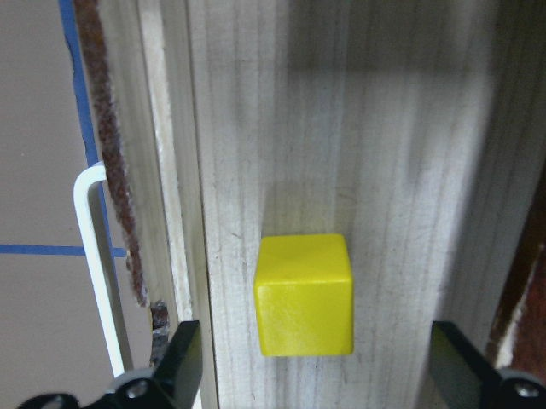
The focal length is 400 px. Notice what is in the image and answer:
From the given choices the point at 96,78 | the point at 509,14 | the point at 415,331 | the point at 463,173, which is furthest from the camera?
the point at 415,331

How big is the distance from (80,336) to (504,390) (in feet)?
1.42

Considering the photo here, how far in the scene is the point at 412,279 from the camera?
245 mm

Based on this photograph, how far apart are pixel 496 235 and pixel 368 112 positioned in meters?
0.11

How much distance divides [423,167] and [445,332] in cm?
10.9

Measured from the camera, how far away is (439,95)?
20.2 cm

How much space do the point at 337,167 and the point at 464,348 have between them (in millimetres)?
120

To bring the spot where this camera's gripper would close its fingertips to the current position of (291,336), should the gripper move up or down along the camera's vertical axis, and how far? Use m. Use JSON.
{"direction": "down", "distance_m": 0.027}

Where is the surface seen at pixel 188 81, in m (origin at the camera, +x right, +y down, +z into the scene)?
(-0.045, -0.060, 0.196)

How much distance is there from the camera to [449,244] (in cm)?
23.6

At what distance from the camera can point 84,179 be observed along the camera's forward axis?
189 mm

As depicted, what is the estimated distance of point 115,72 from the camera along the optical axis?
0.454 feet

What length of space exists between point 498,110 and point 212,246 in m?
0.17

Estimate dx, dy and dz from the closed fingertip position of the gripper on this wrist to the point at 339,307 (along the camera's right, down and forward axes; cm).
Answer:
(1.7, 1.1, 3.2)

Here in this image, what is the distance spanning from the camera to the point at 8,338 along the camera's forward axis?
0.43 m

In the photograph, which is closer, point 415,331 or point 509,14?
point 509,14

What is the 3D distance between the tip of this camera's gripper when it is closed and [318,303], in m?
0.03

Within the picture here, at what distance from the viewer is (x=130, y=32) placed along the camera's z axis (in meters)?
0.15

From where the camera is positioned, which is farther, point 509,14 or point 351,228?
point 351,228

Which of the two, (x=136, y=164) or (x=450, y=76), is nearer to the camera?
(x=136, y=164)

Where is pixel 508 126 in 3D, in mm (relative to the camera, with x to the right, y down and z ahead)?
(119, -40, 208)

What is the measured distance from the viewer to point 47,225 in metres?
0.37

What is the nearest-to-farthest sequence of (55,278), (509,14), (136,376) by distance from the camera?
(136,376)
(509,14)
(55,278)

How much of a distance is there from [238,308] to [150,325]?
6.9cm

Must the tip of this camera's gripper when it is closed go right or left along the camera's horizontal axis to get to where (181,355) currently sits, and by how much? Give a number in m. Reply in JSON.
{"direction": "left", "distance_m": 0.041}

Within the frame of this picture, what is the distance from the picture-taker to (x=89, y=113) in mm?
335

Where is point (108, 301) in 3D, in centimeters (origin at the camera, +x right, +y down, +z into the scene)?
(-9.3, 5.3, 21.6)
